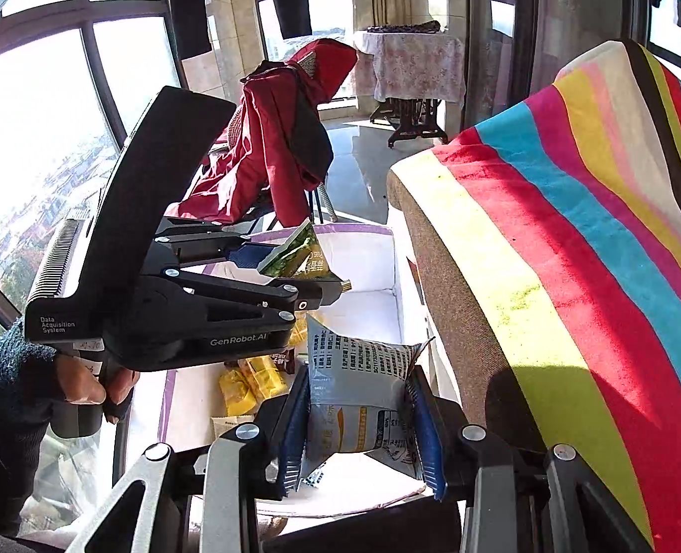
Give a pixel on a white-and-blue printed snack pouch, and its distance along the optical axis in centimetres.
(359, 391), 9.5 cm
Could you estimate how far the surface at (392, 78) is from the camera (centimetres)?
~142.2 cm
